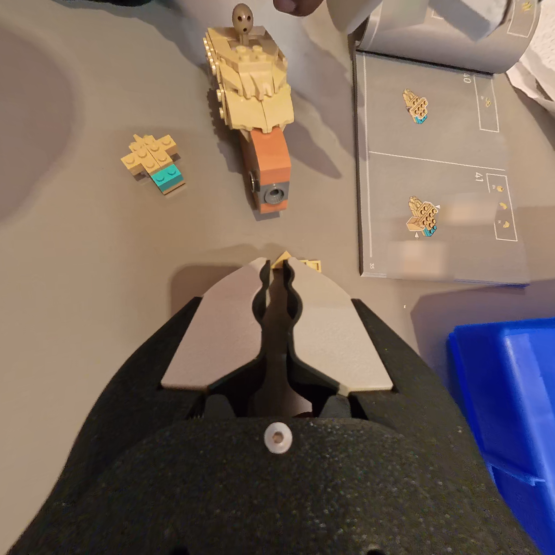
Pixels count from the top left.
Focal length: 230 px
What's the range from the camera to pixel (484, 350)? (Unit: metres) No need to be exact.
Its depth is about 0.11 metres.
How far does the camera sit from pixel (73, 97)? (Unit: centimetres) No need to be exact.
The depth is 16 centimetres.
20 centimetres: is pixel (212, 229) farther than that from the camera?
No.
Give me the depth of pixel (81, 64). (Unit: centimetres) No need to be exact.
About 16 centimetres from the camera.
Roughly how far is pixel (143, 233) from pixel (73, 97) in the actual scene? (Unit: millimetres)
roughly 109 millimetres
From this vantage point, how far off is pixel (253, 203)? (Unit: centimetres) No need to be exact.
About 16 centimetres.
